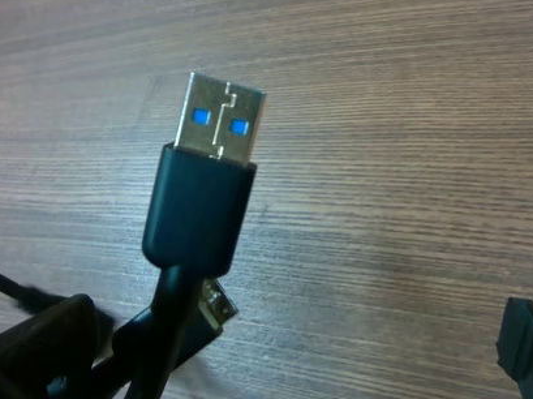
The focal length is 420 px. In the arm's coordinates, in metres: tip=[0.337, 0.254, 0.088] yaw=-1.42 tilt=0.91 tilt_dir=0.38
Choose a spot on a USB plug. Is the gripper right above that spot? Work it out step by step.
USB plug: pixel (222, 107)
Spot straight below the gripper: (371, 342)
Gap right in the image ≈ -0.012 m
Gap up in the image ≈ 0.041 m
Image right, in the arm's axes = (cos(yaw), sin(yaw)) = (cos(-1.42), sin(-1.42)) = (0.150, -0.989)
Image up, in the arm's axes = (-sin(yaw), cos(yaw)) = (0.989, 0.150)
Move = gap right × image right + gap up × image up = -0.012 × (0.150, -0.989) + 0.041 × (0.989, 0.150) = (0.039, 0.018) m
Goal = tip + move = (0.337, 0.254) + (0.039, 0.018) = (0.376, 0.272) m
Distance to move = √(0.039² + 0.018²) = 0.043 m
Lined up (within 0.02 m)? 0.043 ≥ 0.02, so no
